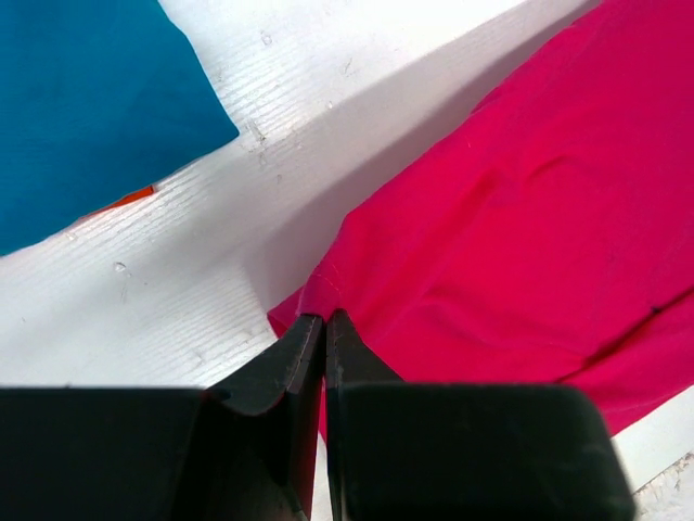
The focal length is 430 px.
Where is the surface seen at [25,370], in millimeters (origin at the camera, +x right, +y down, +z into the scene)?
(-161, 52, 212)

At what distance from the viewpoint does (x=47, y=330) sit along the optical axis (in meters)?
0.21

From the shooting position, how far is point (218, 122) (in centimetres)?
18.2

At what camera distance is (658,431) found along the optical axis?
36.5 centimetres

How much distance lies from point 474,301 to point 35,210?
23.3cm

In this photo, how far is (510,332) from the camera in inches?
11.16

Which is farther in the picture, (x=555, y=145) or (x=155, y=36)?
(x=555, y=145)

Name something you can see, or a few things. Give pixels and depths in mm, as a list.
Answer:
- blue shirt [87,98]: 151 mm
- pink cloth [510,217]: 264 mm

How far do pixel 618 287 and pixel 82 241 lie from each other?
34.3cm

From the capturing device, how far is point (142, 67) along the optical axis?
158 mm

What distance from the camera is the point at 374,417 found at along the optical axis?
0.107 ft

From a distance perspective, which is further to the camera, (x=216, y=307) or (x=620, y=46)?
(x=620, y=46)

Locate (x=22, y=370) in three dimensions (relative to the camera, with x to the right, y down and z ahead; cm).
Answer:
(-16.2, 5.2, 21.1)

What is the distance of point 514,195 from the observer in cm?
26.1

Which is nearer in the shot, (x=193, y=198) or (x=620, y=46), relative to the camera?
(x=193, y=198)

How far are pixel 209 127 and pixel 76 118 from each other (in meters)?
0.05

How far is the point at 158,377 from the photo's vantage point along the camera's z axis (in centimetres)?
23.1

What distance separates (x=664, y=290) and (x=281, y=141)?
0.30m
